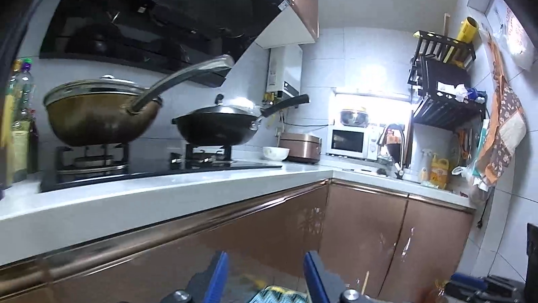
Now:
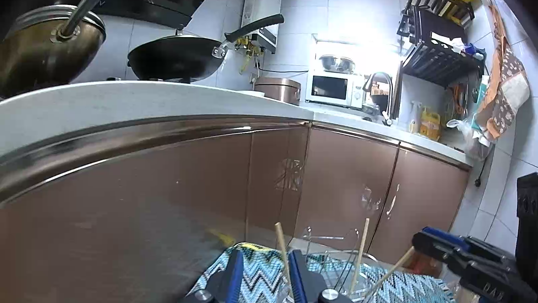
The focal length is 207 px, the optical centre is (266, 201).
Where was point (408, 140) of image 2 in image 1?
[416, 192]
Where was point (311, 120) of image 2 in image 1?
[331, 178]
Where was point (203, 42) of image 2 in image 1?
[242, 116]
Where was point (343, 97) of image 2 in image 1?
[360, 150]
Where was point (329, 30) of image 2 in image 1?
[347, 84]
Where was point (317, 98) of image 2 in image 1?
[337, 151]
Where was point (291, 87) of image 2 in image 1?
[313, 142]
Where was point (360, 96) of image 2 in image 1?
[375, 149]
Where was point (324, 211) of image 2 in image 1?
[341, 258]
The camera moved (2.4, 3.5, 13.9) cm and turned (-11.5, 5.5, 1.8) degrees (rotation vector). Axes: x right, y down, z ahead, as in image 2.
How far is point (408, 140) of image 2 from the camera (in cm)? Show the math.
Match in image 1: (416, 192)
Lens distortion: too large to triangulate
Depth by eye ≈ 77.1 cm
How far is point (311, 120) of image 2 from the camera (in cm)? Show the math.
Match in image 1: (331, 178)
Lens distortion: too large to triangulate
Depth by eye ≈ 92.8 cm
